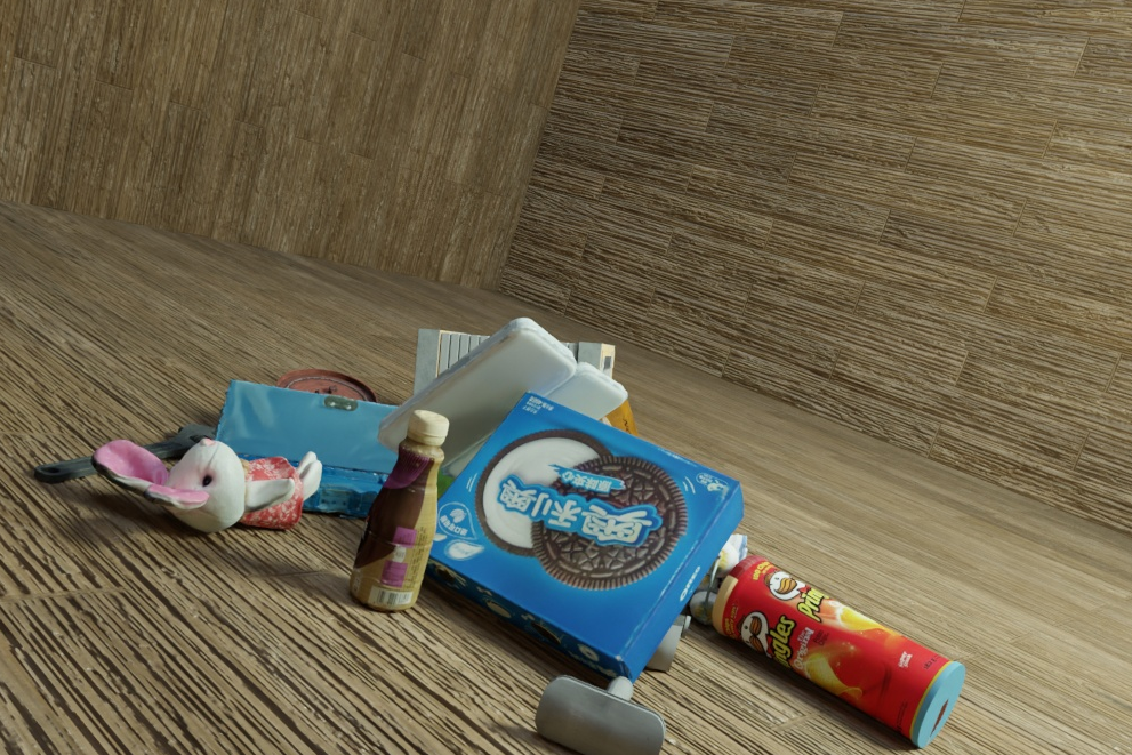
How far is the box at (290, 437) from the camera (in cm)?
107.5
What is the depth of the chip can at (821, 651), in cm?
97.3
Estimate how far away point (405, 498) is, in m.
0.843
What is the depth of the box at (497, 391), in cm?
106.2
